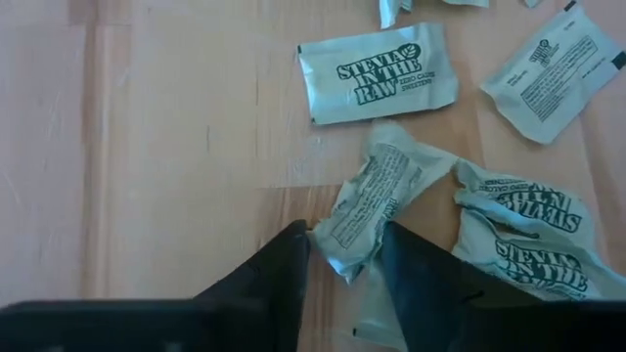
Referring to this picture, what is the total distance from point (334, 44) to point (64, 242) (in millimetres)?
116

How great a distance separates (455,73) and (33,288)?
0.165m

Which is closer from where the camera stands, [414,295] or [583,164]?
[414,295]

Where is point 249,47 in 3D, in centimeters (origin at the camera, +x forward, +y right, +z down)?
(11.9, -2.5, -5.0)

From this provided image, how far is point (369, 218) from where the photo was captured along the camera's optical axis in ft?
0.354

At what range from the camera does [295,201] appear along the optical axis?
111 millimetres

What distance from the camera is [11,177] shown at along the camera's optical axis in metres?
0.105

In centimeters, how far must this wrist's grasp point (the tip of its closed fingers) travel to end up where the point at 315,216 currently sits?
1.2

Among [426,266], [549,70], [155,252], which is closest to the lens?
[426,266]

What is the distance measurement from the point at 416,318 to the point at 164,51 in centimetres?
12.1

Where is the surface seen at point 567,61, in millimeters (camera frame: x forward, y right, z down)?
(128, 103, -48)

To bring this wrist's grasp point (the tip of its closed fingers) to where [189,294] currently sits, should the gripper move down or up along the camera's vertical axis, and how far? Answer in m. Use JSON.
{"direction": "down", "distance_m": 0.019}

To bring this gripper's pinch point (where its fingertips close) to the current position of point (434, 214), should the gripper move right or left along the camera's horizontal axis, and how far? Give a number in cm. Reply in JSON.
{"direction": "right", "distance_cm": 3.3}

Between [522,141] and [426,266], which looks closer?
[426,266]

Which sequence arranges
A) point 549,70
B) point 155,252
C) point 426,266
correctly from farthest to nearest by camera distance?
point 549,70 > point 155,252 > point 426,266

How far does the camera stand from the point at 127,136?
110 millimetres

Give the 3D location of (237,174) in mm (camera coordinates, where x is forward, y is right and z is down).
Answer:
(111, -27, -2)

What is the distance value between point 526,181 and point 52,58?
176mm

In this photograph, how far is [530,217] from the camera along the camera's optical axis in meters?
0.109

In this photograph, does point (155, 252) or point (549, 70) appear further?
point (549, 70)

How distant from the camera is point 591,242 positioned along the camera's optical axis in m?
0.109

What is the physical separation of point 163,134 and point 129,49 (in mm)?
36

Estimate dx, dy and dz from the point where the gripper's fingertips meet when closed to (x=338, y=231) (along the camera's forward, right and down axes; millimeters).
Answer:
(-2, -2, -1)

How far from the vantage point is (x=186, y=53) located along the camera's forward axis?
0.117 metres

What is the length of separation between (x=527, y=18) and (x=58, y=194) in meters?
0.191

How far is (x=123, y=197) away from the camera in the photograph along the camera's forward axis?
4.19 inches

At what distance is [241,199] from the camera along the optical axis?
0.359 feet
